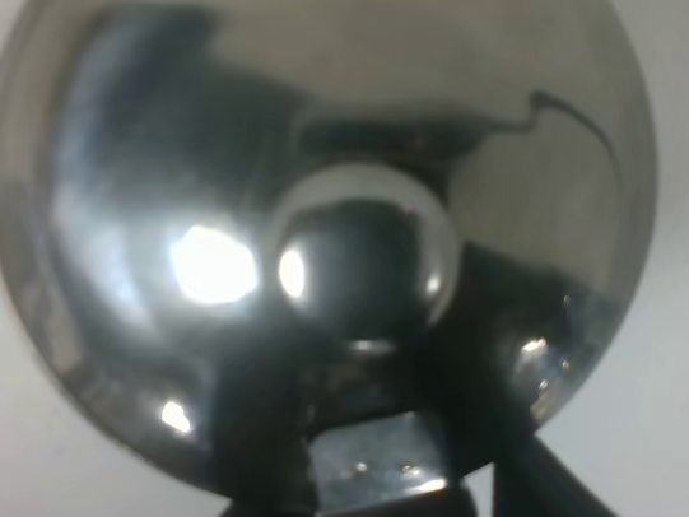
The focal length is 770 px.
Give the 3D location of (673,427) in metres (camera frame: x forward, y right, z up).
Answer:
(0.197, 0.084, -0.043)

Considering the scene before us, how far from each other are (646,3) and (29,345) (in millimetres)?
161

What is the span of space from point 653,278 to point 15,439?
16.1cm

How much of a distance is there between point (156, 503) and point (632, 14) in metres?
0.16

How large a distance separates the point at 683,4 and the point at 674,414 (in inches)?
3.90

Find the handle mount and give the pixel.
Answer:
(380,471)

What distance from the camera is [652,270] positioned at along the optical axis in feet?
0.61

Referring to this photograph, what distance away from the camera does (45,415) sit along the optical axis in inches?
7.66

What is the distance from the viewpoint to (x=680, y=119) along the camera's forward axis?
176 mm

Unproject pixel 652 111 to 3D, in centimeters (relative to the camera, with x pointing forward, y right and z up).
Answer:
(17.3, 6.9, 3.3)

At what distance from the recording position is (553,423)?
0.20 m

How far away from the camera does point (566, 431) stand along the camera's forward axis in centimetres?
19.7

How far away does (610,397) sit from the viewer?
0.19m

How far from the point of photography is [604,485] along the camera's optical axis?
7.90 inches

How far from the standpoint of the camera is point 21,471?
19.8cm
